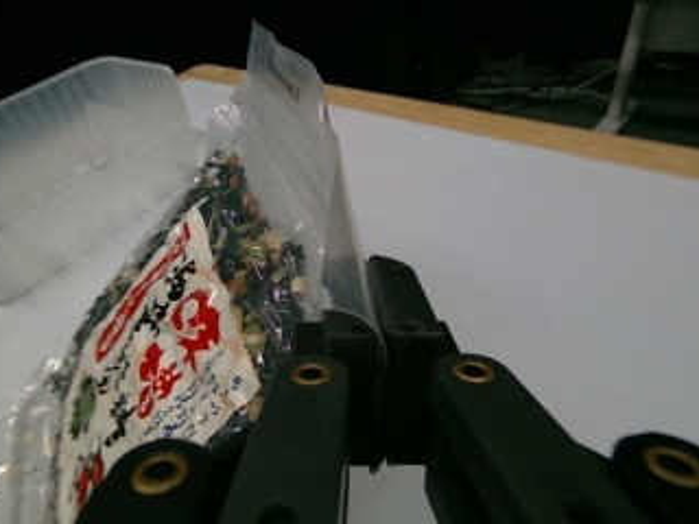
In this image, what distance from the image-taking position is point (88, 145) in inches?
18.53

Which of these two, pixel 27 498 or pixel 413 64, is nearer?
pixel 27 498

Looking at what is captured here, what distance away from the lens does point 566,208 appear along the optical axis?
0.340m

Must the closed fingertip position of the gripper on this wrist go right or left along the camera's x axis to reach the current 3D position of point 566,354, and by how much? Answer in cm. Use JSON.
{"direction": "right", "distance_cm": 11.1}

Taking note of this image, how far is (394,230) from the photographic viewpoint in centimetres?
34.7

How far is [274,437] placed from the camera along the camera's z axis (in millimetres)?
56

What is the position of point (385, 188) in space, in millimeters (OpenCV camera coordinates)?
(29, -59, 385)

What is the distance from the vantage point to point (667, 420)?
22.4cm

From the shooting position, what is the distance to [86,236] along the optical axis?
37.3 centimetres

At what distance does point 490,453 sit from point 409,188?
0.337 m

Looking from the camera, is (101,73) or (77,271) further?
(101,73)

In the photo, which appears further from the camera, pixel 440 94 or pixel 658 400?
pixel 440 94

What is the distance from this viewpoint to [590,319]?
0.883 ft

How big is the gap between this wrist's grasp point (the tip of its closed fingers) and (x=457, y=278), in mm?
202

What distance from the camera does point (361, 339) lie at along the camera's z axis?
78mm

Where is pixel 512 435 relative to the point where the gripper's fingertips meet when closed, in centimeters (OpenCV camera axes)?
(1.6, 1.4, -5.6)

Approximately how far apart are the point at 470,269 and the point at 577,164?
14.2 centimetres

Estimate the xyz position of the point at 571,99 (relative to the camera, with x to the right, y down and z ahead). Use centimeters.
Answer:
(82.1, -60.5, 179.9)

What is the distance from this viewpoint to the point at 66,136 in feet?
1.482

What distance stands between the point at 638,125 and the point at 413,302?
5.987ft

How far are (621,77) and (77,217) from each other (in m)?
1.619

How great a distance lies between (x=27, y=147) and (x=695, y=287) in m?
0.534

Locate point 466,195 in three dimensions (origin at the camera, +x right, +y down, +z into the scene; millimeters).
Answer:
(88, -50, 365)

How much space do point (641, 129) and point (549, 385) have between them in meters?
1.642

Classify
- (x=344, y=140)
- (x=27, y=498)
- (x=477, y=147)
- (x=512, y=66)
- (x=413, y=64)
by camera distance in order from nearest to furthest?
1. (x=27, y=498)
2. (x=477, y=147)
3. (x=344, y=140)
4. (x=413, y=64)
5. (x=512, y=66)

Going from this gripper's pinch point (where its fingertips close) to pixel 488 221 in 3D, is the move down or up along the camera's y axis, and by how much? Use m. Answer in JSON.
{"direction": "up", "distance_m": 0.035}

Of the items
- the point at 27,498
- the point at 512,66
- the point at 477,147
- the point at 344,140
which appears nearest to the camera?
the point at 27,498
